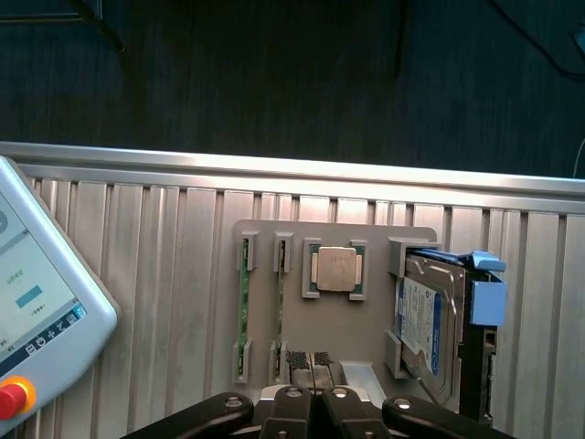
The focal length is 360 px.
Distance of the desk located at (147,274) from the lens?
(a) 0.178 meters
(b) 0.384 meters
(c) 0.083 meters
b
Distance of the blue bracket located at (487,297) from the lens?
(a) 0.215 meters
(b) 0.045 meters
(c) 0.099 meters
a
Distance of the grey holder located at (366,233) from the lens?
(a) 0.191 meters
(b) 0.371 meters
b
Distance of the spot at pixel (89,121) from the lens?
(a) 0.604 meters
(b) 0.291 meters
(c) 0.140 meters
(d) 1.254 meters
d
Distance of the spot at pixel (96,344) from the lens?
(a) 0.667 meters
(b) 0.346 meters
b
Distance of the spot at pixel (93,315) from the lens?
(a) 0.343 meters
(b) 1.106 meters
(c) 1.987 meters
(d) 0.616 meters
a
